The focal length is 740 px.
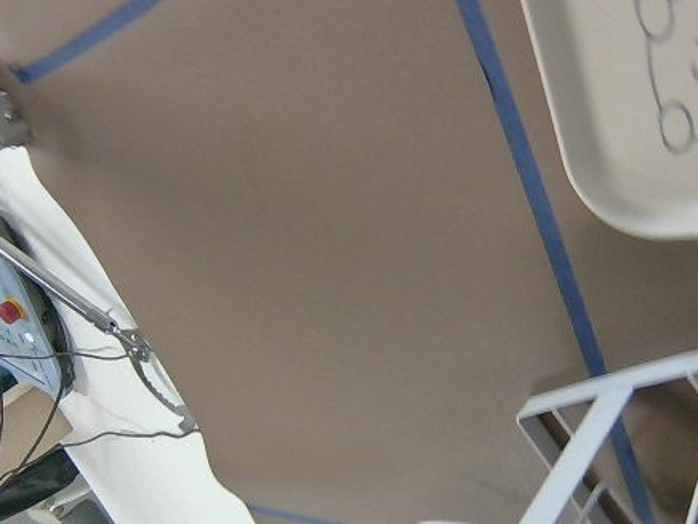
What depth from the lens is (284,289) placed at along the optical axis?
1.553ft

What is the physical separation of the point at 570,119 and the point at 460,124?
0.179 feet

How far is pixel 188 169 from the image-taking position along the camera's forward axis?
0.48 metres

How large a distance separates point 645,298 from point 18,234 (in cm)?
82.7

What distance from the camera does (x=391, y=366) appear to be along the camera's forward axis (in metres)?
0.44

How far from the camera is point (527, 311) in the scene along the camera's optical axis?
0.36m

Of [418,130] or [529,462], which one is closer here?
[418,130]

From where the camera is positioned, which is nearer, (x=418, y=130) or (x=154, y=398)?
(x=418, y=130)

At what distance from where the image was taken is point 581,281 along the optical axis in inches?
12.98

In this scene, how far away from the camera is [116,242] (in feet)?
1.91

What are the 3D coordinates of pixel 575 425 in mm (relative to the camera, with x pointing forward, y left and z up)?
(369, -115, -83)

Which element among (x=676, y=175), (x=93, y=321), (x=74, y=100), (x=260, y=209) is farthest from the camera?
(x=93, y=321)

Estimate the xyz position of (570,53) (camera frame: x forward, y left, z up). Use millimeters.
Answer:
(285, -84, 79)

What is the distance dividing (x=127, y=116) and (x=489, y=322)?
273mm

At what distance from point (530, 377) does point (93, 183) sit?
35.3 cm

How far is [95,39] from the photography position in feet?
1.56

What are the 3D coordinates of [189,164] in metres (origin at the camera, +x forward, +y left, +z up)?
(0.475, 0.099, 0.061)

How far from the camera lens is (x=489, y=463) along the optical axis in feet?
1.39

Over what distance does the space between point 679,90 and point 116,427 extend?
0.96 metres

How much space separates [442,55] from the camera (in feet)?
1.07

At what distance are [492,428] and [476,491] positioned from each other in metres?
0.06

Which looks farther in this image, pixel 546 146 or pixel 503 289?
pixel 503 289

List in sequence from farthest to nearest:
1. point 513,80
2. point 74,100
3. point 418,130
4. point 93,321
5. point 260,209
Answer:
point 93,321
point 74,100
point 260,209
point 418,130
point 513,80
